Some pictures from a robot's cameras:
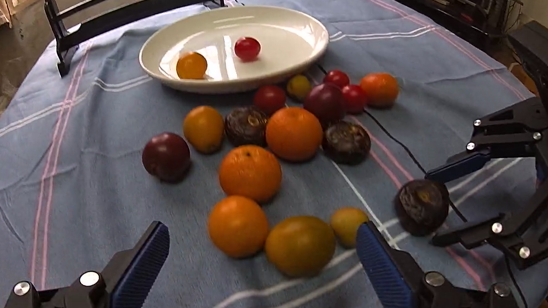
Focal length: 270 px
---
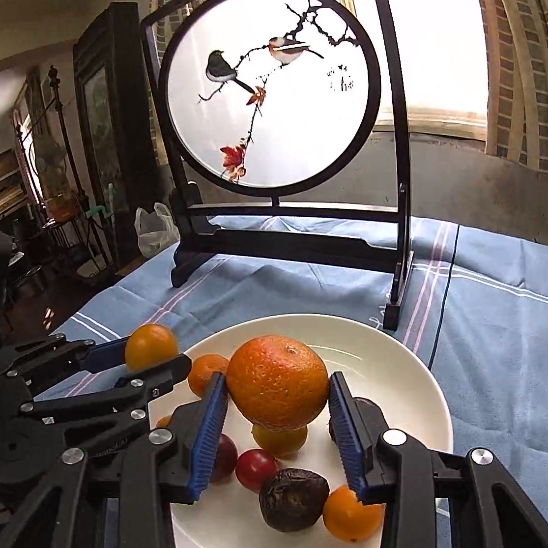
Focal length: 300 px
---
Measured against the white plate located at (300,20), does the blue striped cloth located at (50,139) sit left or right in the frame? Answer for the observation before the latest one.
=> left
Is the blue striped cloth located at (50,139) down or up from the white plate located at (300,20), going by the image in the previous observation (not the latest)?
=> down
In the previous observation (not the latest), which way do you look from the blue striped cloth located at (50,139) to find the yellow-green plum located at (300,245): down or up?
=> down
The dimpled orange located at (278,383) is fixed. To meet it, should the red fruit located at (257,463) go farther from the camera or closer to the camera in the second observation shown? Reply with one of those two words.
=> closer
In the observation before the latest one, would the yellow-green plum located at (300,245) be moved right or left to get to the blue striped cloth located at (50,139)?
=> left
